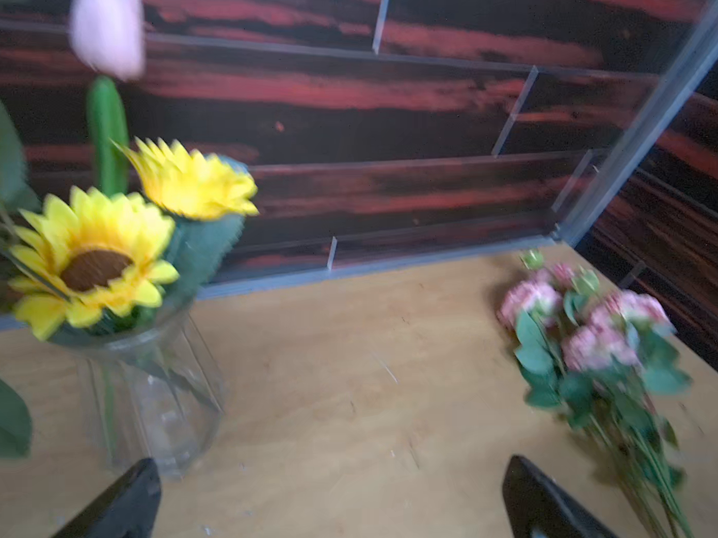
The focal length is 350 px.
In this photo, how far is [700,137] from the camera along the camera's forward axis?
1.870 ft

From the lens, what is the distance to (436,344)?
1.499ft

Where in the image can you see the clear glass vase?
(150,393)

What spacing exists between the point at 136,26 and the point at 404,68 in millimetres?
272

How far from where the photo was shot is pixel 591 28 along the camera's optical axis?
451 mm

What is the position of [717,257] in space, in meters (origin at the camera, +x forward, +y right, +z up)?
(0.567, 0.523, 0.015)

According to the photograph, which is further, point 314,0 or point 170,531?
point 314,0

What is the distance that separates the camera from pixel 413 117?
0.422 metres

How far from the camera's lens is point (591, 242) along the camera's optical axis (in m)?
0.720

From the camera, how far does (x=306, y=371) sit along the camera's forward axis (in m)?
0.383

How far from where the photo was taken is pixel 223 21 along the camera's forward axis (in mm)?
281

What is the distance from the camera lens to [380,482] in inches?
12.66

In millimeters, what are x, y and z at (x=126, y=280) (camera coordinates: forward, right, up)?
(160, -115, -5)

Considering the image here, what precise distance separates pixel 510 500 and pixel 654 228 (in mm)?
709

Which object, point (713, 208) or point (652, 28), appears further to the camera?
point (713, 208)

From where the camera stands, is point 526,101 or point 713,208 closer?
point 526,101

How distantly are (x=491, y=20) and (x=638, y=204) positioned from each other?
44.8 cm

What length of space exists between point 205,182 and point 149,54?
0.168 m
